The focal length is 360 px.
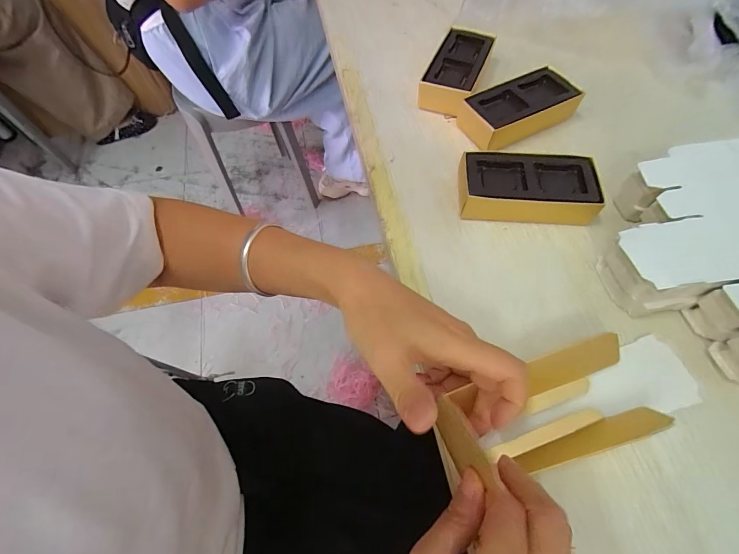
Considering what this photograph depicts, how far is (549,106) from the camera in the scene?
1.173 ft

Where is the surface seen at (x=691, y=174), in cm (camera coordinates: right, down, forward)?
(25.5, -8.1, 28.7)

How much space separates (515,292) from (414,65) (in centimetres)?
30.4

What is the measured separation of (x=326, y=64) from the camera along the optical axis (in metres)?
0.764

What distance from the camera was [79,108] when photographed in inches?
54.45

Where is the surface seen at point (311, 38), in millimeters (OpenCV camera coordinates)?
(-121, -495, 755)

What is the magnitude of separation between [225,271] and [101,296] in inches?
3.20

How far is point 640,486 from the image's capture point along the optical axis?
0.757 ft

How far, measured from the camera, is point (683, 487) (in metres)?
0.230

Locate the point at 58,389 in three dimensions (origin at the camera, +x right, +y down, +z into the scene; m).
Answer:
(-0.160, 0.058, 0.187)

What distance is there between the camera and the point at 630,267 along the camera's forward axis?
0.865ft

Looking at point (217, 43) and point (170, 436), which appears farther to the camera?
point (217, 43)

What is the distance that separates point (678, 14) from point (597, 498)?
497 millimetres

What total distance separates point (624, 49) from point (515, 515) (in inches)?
19.91

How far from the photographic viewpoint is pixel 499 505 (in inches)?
7.10

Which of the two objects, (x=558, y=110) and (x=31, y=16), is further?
(x=31, y=16)

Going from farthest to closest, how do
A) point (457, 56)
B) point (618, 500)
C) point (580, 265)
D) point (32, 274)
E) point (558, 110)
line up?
point (457, 56) → point (558, 110) → point (580, 265) → point (618, 500) → point (32, 274)

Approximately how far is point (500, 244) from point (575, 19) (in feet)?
1.059

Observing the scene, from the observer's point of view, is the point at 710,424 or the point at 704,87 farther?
the point at 704,87

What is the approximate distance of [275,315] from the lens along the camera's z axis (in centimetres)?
106.7

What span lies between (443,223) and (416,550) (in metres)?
0.243

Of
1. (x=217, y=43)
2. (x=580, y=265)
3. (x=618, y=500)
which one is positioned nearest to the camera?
(x=618, y=500)

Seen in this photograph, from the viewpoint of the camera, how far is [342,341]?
1.038 m
